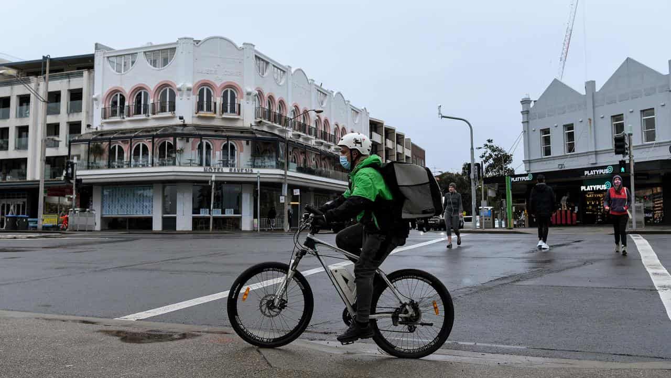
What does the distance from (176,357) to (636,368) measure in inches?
126

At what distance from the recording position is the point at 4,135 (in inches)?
1860

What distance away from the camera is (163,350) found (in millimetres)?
4145

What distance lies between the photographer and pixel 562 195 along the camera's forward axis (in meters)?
34.2

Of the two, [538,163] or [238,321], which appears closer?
[238,321]

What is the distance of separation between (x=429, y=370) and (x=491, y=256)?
334 inches

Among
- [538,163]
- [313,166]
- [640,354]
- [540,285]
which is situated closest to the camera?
[640,354]

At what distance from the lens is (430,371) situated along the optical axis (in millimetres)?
3715

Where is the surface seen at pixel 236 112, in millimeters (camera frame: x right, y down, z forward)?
(-7234, -5592, 39438)

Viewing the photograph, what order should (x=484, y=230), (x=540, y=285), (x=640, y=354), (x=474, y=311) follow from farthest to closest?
(x=484, y=230) → (x=540, y=285) → (x=474, y=311) → (x=640, y=354)

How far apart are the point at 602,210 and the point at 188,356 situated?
3300 centimetres

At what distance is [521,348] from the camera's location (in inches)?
174

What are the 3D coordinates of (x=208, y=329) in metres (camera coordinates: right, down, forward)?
(-1.19, 1.32, 5.07)

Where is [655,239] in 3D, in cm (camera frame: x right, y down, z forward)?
(939, 147, 1591)

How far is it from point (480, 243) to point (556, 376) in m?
12.8

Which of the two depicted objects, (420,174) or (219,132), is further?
(219,132)

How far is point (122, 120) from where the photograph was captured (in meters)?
39.9

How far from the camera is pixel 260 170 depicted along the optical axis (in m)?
38.5

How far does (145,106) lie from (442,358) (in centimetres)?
3926

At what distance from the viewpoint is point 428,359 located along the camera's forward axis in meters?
4.09

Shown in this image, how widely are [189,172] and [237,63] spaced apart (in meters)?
9.00

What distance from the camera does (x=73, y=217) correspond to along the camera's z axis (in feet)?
115

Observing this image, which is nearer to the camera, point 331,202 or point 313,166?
point 331,202
